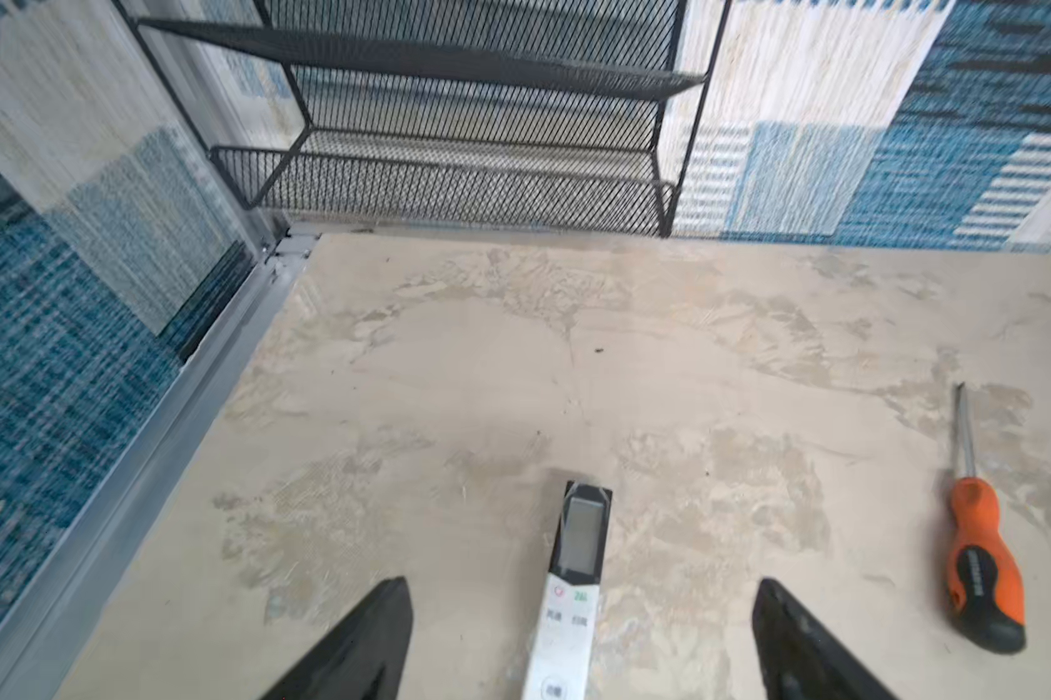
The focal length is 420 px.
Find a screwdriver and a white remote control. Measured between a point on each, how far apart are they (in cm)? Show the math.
Screwdriver: at (985, 587), depth ≈ 22.9 cm
White remote control: at (556, 675), depth ≈ 20.1 cm
Offset in the image plane ≈ 23.5 cm
Depth offset = 22.9 - 20.1 = 2.8 cm
Straight-line distance = √(offset in the image plane² + depth offset²) = √(23.5² + 2.8²) = 23.7 cm
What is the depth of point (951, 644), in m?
0.24
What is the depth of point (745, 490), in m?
0.28
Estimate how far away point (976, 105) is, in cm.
39.4
